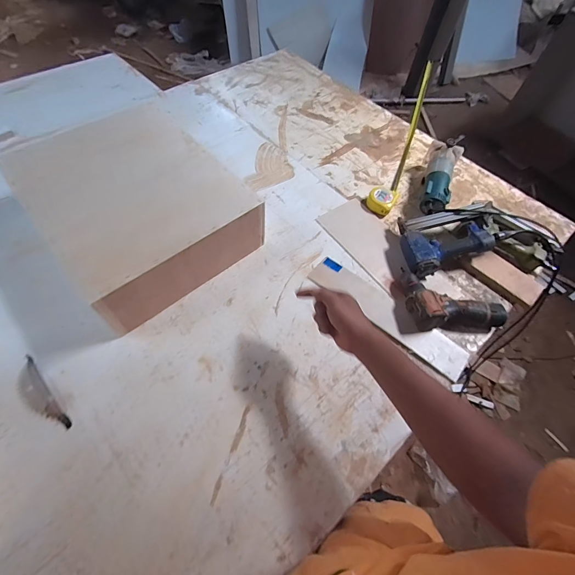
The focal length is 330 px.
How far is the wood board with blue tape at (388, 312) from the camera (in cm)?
72.0
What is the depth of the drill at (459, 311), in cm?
72.5
